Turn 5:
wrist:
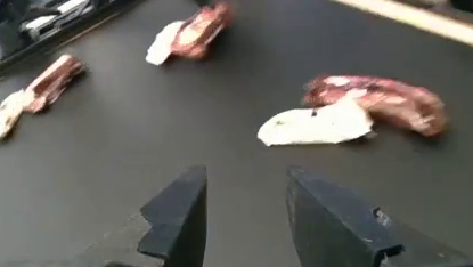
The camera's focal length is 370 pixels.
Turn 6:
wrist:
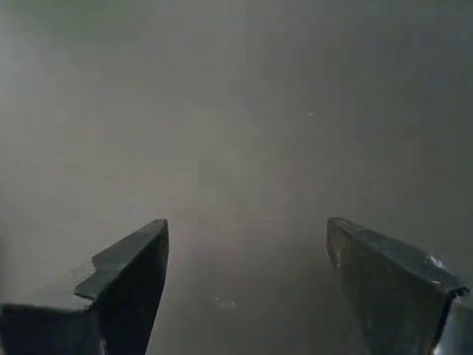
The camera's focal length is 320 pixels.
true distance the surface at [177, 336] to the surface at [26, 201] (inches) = 4
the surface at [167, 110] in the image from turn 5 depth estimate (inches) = 14
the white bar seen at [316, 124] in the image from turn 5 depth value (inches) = 10
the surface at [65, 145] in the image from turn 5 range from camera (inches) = 14
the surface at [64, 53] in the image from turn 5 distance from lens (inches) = 20
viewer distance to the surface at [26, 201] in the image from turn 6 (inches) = 6
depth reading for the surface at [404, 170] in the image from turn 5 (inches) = 9
